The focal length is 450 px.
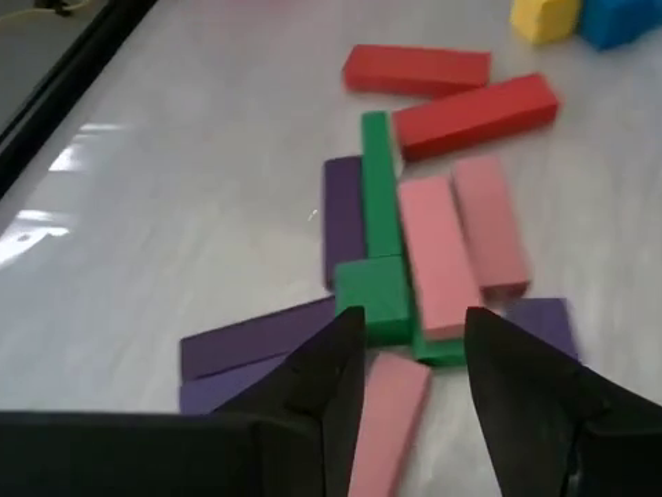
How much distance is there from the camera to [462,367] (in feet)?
0.625

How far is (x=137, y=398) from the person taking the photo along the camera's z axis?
217mm

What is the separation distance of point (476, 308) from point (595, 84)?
229 mm

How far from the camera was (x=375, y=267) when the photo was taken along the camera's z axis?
190 millimetres

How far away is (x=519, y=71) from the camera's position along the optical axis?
0.903ft

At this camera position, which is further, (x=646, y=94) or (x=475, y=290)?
(x=646, y=94)

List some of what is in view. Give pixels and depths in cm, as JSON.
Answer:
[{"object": "green block", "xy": [374, 298], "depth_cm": 18.3}]

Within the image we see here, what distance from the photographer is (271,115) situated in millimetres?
300

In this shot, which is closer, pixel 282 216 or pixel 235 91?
pixel 282 216

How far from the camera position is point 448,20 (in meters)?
0.315

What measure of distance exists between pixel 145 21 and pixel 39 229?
211 mm

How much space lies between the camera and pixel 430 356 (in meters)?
0.182

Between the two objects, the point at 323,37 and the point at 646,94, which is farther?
the point at 323,37

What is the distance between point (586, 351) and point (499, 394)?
132mm

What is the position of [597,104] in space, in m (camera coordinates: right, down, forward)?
(0.155, -0.084, 0.249)

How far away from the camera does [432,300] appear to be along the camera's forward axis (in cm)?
17.8

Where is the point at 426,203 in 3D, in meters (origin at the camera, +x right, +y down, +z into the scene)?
(0.044, -0.020, 0.202)

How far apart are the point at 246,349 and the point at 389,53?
0.205 m
